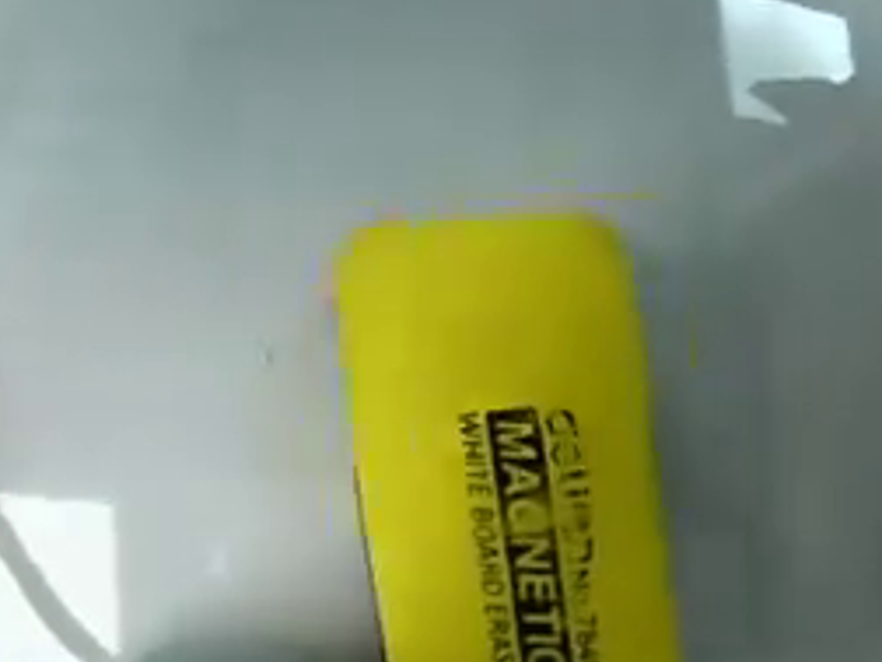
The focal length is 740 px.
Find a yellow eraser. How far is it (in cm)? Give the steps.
Location: (495, 341)
Opposite edges: (368, 552), (660, 519)
Size in the image = sqrt((660 - 368)**2 + (552 - 519)**2) = 294 px
Actual size ~ 4.8 cm
Distance = focal length * actual size / size in the image = 740 * 4.8 / 294 = 12.1 cm
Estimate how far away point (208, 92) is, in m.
0.14
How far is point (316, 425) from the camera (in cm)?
13.5
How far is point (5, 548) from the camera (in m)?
0.12
